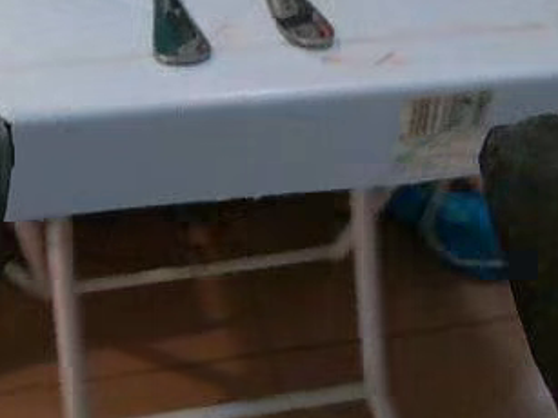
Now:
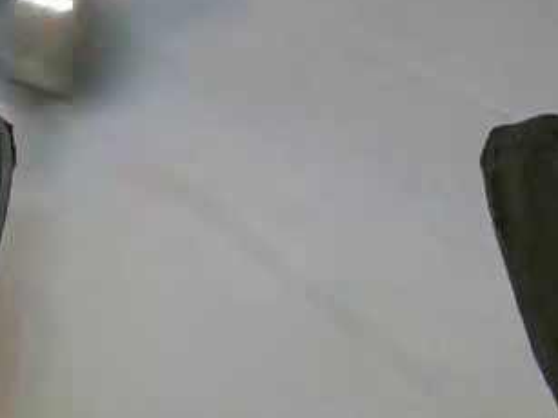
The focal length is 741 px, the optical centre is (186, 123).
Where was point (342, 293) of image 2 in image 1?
out of view
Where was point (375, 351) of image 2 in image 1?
[502, 2]
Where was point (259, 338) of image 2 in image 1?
[445, 3]
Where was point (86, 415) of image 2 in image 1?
[385, 29]
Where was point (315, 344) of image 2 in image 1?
[473, 3]
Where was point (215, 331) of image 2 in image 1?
[423, 2]
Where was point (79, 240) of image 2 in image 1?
out of view
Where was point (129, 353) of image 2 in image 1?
[388, 11]
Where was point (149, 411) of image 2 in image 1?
[413, 26]
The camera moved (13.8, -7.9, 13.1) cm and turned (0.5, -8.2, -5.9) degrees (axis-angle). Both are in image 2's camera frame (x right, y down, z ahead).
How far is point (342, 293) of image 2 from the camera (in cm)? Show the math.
Same point in image 1: out of view, so can't triangulate
Depth ≈ 16.6 cm
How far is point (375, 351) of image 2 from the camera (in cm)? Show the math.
Same point in image 1: (502, 2)
Lens distortion: small
With the camera's turn undone = (502, 2) rotated by (-0.5, 8.2, 5.9) degrees = (647, 41)
Disparity in y = 41 − 351 = -310 px
Pixels from centre = 41 − 123 = -82 px
Depth = (focal length × move down − pixels from centre × move ahead) ÷ disparity = (741 × (-7.9) − (-82) × 13.1) ÷ (-310) = (-5853.9 − (-1074.2)) ÷ (-310) = -4779.7 ÷ (-310) = 15.4 cm
